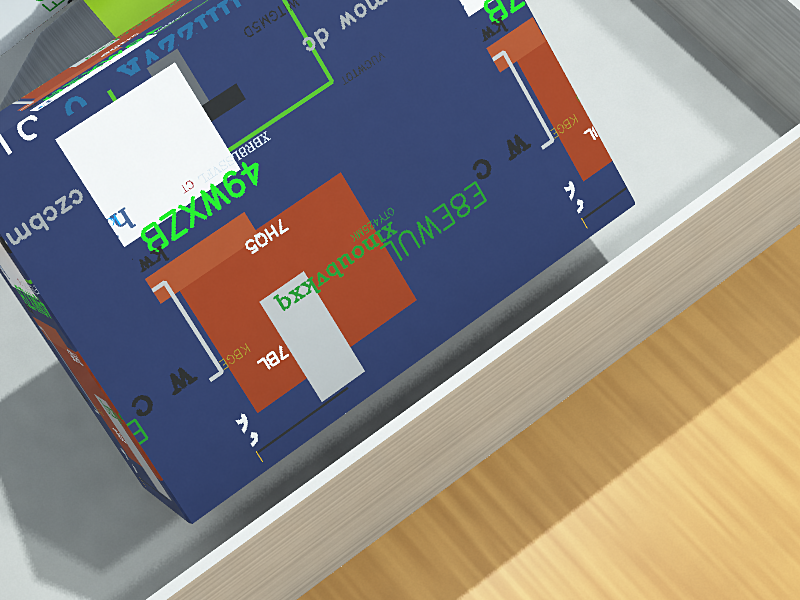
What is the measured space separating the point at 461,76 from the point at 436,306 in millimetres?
86

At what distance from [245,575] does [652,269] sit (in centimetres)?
19.2

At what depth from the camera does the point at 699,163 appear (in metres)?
0.802

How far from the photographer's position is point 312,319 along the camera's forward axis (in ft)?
2.265

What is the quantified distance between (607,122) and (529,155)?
11.0 centimetres

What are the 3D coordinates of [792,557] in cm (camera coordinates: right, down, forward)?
(14.9, 9.7, 71.6)

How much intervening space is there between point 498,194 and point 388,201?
0.045 meters

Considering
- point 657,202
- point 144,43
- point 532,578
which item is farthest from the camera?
point 657,202

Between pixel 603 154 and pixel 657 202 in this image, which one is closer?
pixel 603 154

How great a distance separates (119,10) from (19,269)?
158 millimetres

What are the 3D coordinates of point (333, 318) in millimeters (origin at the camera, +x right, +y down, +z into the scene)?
(-24, 7, 693)

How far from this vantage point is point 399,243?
2.296 feet

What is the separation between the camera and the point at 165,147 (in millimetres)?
664

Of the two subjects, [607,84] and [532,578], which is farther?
[607,84]

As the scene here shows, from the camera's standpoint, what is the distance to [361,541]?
722mm

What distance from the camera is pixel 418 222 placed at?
702 mm

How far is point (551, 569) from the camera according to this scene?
72.0 centimetres

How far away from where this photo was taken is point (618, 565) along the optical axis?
719mm

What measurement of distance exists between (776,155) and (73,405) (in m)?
0.296

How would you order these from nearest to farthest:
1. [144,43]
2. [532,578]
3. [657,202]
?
[144,43] → [532,578] → [657,202]

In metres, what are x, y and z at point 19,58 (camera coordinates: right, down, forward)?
(-0.172, -0.109, 0.855)

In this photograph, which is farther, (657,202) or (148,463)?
(657,202)

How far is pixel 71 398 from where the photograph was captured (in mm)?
767
